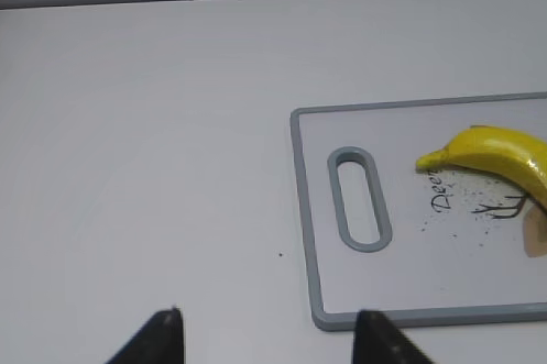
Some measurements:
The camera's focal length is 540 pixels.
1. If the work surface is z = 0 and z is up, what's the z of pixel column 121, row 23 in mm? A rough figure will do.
roughly 0 millimetres
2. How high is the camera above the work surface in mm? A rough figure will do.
roughly 340 millimetres
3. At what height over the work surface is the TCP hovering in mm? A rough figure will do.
roughly 227 millimetres
